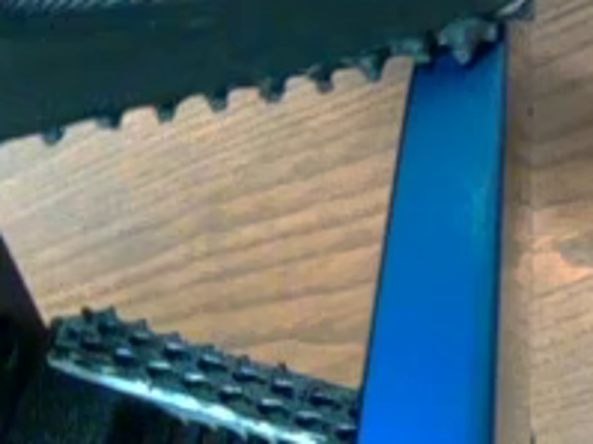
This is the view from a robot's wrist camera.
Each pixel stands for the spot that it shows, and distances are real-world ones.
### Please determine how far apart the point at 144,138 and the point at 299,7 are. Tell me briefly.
Looks like 15.2 inches.

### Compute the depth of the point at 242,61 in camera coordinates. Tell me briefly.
2.9 inches, roughly.

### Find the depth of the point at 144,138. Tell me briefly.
Maybe 17.8 inches.

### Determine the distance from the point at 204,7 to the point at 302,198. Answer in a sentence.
That's roughly 12.1 inches.

